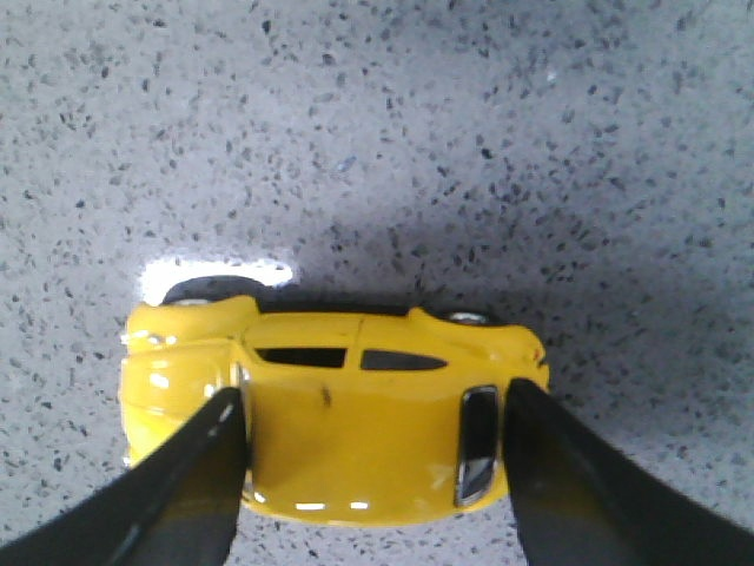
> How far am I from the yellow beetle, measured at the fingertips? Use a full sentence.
The separation between the fingertips and the yellow beetle measures 0.3in.
